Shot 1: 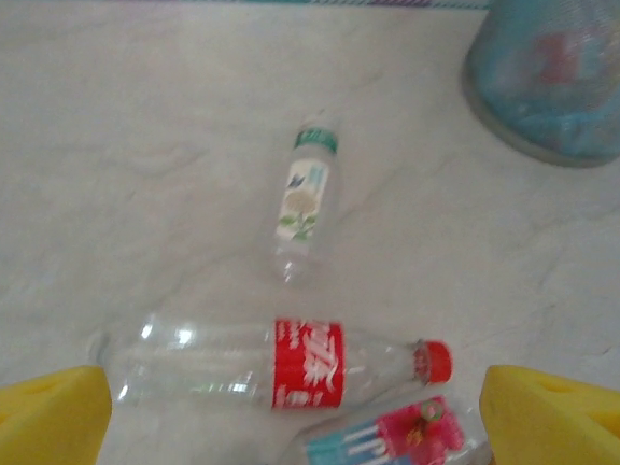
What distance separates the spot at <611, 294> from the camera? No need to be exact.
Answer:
40 cm.
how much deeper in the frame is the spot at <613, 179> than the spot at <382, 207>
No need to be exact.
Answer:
6 cm.
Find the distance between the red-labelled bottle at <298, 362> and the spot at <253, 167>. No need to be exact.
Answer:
21 cm.
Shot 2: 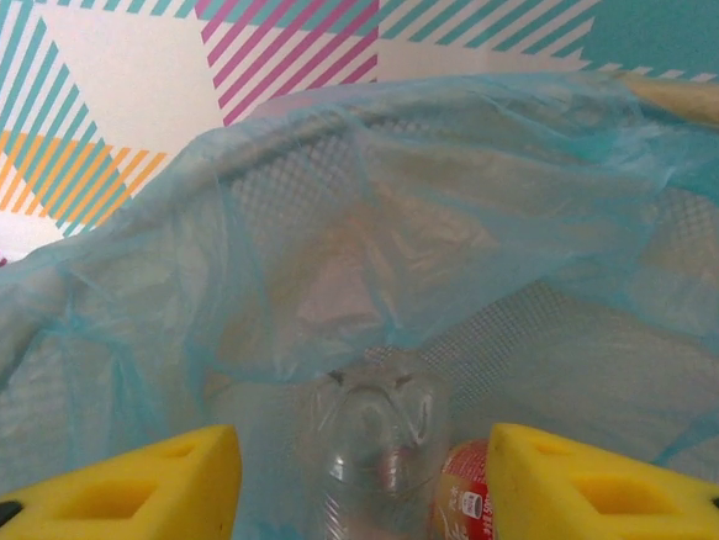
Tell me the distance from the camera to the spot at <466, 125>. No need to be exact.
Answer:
13 cm.
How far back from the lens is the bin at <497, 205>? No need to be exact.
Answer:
13 cm.
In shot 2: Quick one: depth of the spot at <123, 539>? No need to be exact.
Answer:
6 cm.
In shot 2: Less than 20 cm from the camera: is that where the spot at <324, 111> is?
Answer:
Yes.
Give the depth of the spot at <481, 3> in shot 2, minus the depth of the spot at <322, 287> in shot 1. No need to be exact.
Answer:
-16 cm.
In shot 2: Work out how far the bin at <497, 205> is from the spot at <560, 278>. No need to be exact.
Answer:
3 cm.
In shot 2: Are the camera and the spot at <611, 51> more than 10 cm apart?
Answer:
Yes.
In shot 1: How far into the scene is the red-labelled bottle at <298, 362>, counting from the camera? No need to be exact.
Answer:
27 cm.
